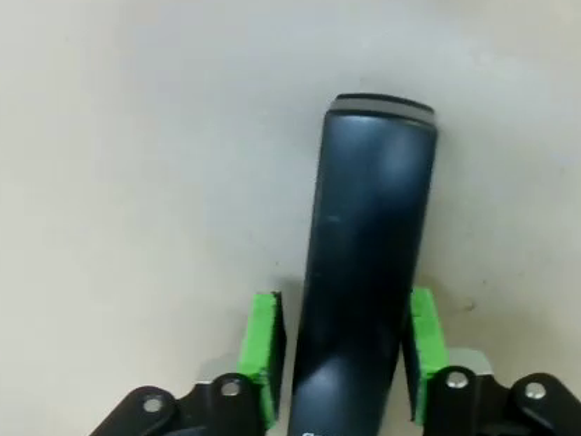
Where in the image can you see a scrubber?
No scrubber visible

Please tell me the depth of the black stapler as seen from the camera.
11.6 centimetres

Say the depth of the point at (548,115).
15.3 centimetres

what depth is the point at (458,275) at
16.5 centimetres

